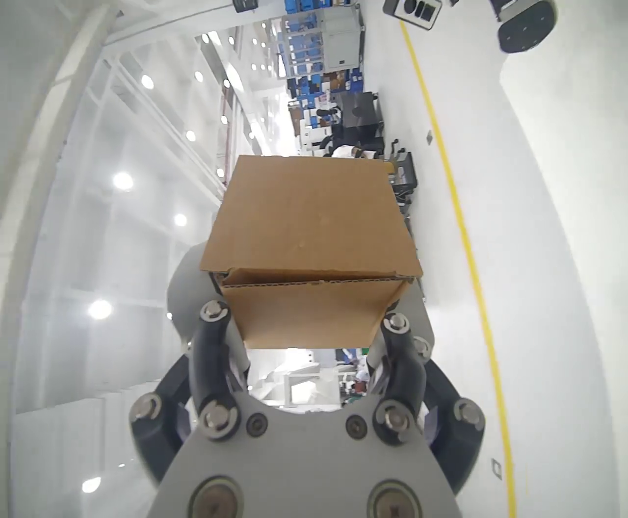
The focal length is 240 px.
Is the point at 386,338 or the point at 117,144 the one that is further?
the point at 117,144

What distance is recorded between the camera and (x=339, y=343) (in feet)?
0.44

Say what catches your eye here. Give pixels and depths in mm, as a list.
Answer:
- carton [314, 230]: 97 mm

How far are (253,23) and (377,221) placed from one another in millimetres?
8460

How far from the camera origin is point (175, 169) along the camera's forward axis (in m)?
6.61

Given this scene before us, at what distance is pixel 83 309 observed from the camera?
14.178ft

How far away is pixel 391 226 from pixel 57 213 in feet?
19.69

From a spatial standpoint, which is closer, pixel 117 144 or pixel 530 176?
pixel 530 176

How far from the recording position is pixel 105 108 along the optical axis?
193.60 inches

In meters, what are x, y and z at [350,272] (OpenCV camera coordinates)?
(0.016, 0.004, 0.086)

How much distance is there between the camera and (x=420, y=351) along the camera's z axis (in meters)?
0.09

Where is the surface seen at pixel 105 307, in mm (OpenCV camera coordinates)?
(-4186, 951, 4698)

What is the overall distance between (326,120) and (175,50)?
228.77 inches

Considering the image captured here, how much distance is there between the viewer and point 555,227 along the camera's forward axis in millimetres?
1070

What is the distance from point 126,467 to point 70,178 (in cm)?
575.5

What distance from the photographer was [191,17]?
16.950 feet

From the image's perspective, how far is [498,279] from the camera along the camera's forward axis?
5.017 feet

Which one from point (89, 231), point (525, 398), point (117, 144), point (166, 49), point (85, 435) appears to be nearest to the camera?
point (525, 398)
